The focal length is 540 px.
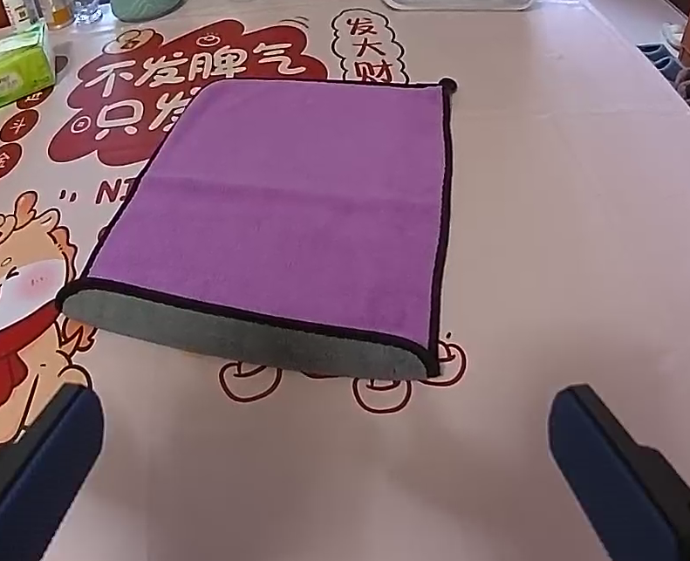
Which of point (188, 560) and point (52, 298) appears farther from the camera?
point (52, 298)

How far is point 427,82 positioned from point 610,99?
0.231 meters

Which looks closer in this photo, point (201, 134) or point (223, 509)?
point (223, 509)

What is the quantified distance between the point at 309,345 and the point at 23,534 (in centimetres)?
29.2

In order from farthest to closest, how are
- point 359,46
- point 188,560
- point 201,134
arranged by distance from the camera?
point 359,46
point 201,134
point 188,560

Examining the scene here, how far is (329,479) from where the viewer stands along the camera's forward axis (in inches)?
13.04

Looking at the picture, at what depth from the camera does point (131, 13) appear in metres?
0.681

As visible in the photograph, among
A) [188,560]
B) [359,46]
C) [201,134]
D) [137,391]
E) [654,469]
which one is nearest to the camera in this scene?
[654,469]

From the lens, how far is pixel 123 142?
1.730ft

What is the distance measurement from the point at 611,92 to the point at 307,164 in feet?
1.307

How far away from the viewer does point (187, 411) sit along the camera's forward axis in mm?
357

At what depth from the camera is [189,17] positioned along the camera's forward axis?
698mm

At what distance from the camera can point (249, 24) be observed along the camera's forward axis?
674 mm

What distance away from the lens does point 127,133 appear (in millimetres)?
536

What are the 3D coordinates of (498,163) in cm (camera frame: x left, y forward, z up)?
(-15.1, 49.9, 11.2)

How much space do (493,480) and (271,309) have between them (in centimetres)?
20.4

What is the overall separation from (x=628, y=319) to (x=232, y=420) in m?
0.317

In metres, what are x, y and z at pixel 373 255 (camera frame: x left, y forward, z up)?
(-0.023, 0.431, 0.020)

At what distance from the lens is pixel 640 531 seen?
0.249 feet

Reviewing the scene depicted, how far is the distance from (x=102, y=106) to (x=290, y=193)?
0.290 metres

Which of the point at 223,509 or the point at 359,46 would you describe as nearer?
the point at 223,509

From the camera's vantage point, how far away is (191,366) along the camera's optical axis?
14.89 inches

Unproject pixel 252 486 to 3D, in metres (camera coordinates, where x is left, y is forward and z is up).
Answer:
(0.059, 0.327, -0.135)
